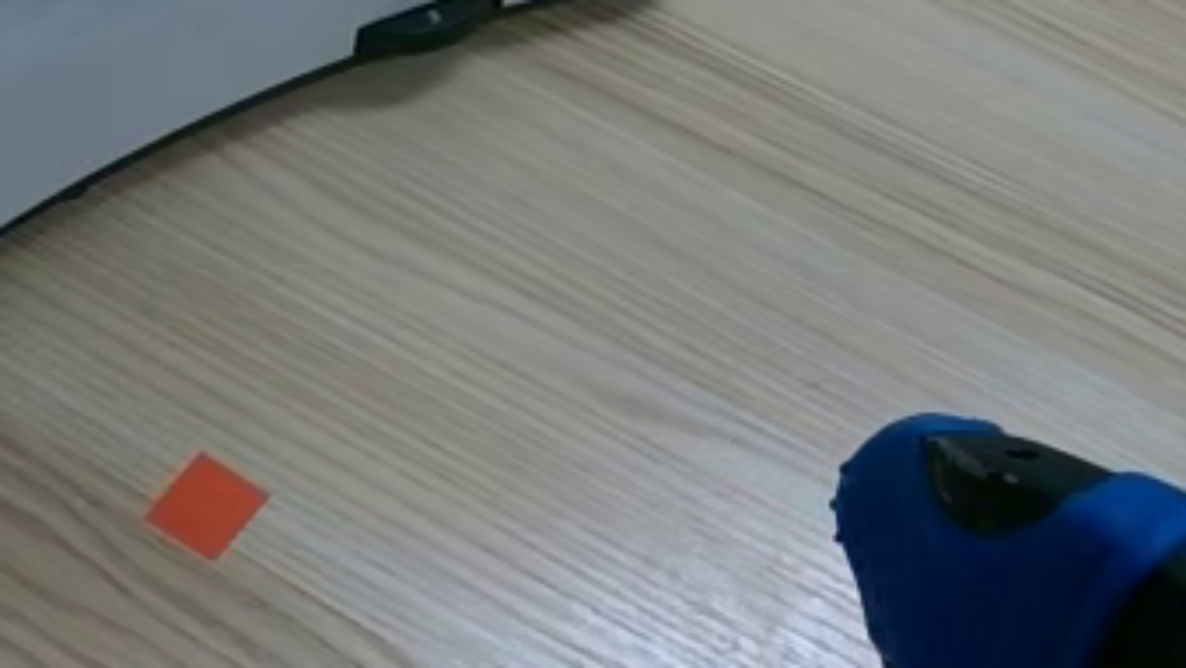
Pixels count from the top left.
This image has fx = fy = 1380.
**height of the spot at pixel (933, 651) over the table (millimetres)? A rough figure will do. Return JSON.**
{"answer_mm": 182}

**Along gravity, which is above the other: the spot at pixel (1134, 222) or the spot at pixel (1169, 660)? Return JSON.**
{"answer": "spot at pixel (1169, 660)"}

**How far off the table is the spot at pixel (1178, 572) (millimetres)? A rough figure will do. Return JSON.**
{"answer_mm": 204}

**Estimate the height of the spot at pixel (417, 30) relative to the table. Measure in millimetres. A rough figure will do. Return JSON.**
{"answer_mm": 19}

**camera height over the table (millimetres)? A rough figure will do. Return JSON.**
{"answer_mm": 274}

